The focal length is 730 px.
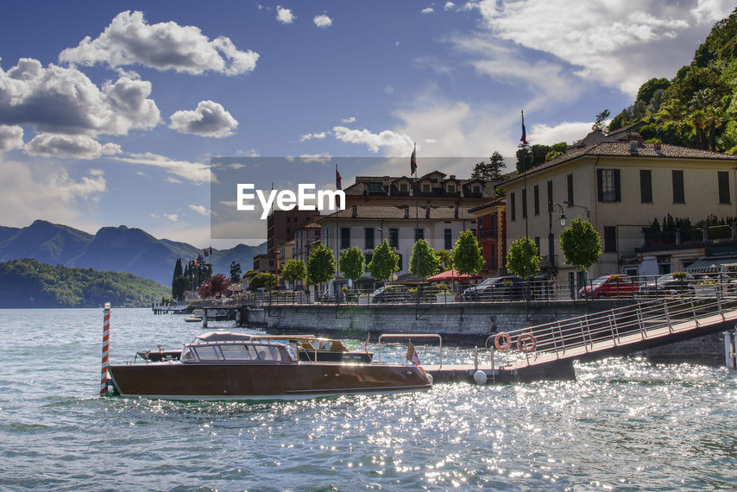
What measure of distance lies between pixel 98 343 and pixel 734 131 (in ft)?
200

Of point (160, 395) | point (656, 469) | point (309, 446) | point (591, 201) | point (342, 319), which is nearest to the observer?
point (656, 469)

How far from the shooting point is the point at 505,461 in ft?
48.0

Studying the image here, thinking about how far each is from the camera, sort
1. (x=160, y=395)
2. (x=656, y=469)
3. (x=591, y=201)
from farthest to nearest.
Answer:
(x=591, y=201) → (x=160, y=395) → (x=656, y=469)

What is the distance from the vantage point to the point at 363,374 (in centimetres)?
2370

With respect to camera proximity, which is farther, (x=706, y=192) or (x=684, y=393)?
(x=706, y=192)

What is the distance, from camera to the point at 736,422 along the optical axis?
1799 centimetres

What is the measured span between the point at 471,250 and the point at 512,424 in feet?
124

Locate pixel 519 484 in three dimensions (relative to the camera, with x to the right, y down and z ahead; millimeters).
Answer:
(2606, 4088, 12873)

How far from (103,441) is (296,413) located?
18.2 ft

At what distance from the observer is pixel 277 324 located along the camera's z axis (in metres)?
79.7

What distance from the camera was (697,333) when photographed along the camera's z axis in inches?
1022

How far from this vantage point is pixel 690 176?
50709mm

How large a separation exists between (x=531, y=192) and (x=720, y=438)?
41963 millimetres

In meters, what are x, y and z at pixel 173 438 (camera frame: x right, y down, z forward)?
(-4.67, 4.57, 17.91)

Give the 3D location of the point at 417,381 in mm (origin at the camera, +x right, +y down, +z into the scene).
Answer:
(1598, 4425, 24299)

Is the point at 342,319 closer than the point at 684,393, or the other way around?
the point at 684,393

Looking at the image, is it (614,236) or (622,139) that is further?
(622,139)

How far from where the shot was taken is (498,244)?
218 ft

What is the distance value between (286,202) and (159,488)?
5554 cm

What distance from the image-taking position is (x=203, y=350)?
74.8 feet

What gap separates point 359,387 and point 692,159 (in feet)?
120

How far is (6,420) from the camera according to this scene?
20.8m
